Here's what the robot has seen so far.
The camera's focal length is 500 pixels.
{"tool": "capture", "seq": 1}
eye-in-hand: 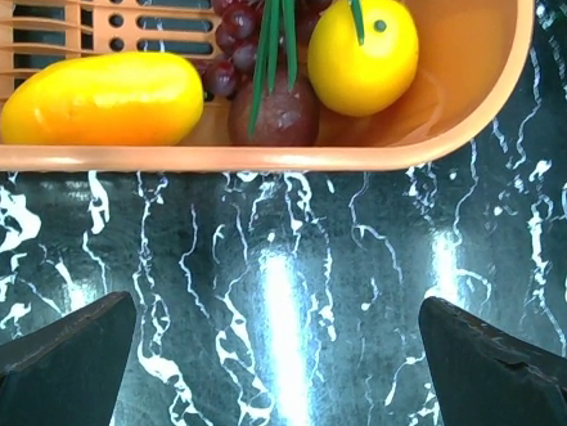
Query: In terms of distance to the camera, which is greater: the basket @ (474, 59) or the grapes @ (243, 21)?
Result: The grapes, by depth.
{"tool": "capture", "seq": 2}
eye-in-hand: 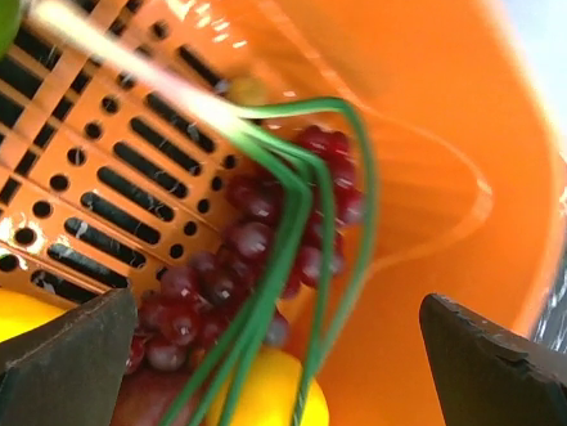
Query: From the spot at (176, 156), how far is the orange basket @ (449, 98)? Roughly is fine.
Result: They're about 153 millimetres apart.
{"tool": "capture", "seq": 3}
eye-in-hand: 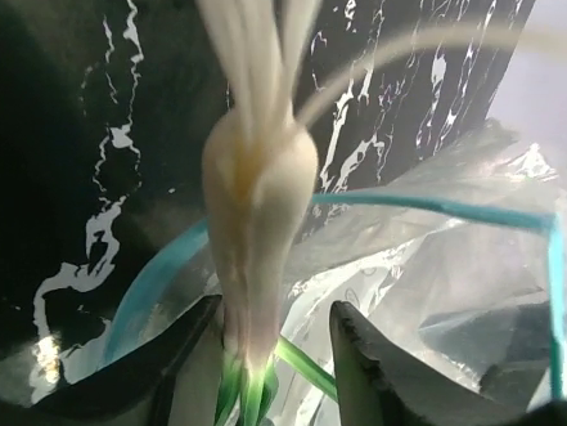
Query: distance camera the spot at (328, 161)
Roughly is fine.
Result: The depth is 197 millimetres.
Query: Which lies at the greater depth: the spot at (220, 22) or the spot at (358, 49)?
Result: The spot at (358, 49) is the more distant one.
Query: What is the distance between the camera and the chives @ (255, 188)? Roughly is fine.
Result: The depth is 128 millimetres.
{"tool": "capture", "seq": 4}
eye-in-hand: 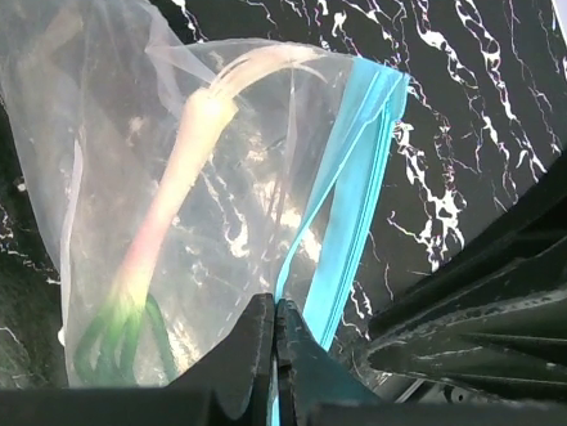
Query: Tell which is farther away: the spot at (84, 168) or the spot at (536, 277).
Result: The spot at (84, 168), I'd say.
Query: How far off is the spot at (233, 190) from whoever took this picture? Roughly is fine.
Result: Somewhere near 421 millimetres.
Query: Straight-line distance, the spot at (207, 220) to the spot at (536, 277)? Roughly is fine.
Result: I'd say 308 millimetres.
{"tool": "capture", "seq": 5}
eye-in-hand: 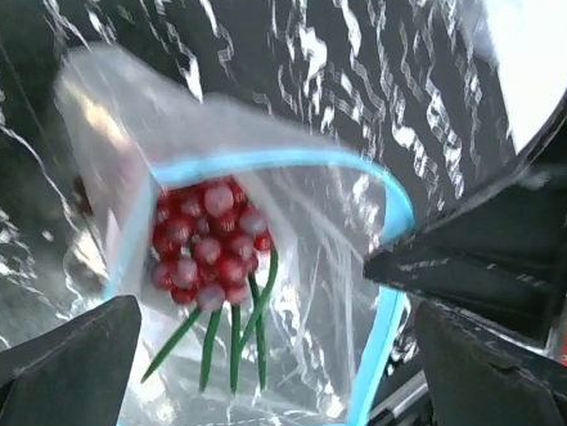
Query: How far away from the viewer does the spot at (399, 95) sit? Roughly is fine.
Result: That's 537 millimetres.
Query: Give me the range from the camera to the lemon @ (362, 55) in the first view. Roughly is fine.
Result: It's 268 millimetres away.
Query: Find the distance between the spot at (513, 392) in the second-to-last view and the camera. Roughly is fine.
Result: Its depth is about 149 millimetres.
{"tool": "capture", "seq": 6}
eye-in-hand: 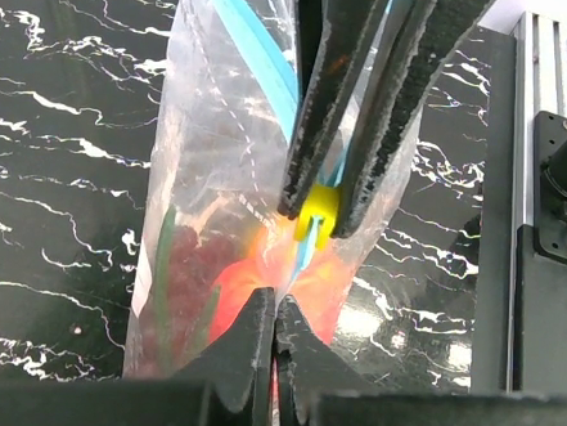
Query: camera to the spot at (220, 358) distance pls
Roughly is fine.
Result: It's roughly 92 millimetres from the lens.
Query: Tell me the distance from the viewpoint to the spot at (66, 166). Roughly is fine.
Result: Looks like 430 millimetres.
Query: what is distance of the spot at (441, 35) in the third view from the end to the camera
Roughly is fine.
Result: About 470 millimetres from the camera.
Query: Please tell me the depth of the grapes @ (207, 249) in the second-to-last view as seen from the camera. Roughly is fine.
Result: Depth: 340 millimetres.
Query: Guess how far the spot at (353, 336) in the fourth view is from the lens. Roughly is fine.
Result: Approximately 423 millimetres.
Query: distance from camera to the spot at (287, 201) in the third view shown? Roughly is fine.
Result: I'd say 132 millimetres.
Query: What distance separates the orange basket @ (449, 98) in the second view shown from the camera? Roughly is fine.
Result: 256 millimetres from the camera.
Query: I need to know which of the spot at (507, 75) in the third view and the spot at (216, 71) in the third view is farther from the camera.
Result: The spot at (507, 75) in the third view is farther.
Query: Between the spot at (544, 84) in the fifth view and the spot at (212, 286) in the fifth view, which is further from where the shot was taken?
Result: My answer is the spot at (544, 84) in the fifth view.
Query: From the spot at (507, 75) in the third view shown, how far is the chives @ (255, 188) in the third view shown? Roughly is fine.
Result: Roughly 368 millimetres in a straight line.
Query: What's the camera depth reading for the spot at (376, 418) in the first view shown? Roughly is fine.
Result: Estimated at 379 millimetres.
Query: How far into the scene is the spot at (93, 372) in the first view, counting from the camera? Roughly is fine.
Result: It's roughly 116 millimetres from the lens.
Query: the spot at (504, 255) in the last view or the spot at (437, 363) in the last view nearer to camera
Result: The spot at (437, 363) in the last view, I think.
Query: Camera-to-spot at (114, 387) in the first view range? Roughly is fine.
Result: 131 millimetres.
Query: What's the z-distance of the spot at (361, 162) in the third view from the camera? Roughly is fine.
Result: Around 229 millimetres.
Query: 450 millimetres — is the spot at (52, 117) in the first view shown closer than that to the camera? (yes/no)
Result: yes
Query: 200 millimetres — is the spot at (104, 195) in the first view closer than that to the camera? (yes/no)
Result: no
